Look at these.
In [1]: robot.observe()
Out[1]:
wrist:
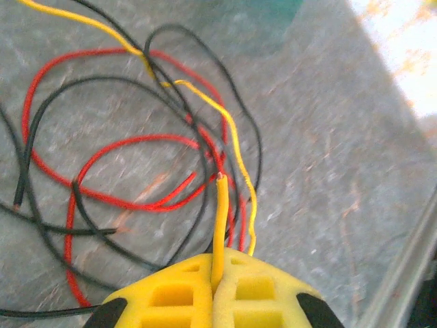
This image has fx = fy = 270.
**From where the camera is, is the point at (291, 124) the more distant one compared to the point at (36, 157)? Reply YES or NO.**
YES

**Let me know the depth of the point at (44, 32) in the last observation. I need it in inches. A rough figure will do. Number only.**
7

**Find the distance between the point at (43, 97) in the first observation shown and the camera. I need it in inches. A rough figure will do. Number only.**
6

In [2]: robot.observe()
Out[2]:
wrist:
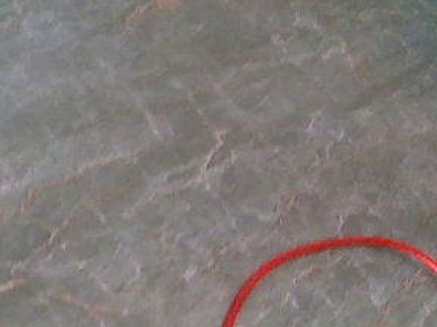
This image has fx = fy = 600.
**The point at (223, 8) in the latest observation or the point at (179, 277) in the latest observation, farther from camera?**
point at (223, 8) in the latest observation

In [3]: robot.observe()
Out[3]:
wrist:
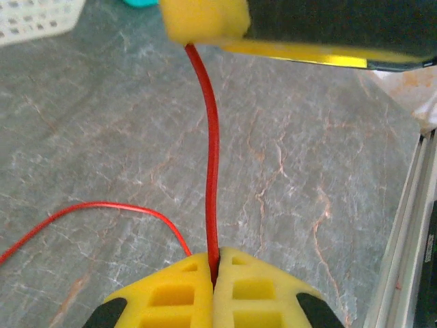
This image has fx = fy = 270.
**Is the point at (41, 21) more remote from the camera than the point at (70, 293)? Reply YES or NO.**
YES

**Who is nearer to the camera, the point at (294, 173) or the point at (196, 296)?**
point at (196, 296)

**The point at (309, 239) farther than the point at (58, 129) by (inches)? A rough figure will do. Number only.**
2

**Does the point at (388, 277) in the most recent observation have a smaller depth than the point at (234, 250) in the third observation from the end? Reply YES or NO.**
NO

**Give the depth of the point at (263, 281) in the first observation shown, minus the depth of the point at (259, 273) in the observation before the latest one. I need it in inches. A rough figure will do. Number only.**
-6

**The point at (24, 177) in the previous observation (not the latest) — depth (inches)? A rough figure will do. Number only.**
8

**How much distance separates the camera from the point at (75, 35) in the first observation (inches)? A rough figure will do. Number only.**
7

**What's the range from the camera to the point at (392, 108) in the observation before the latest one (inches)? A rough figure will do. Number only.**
11

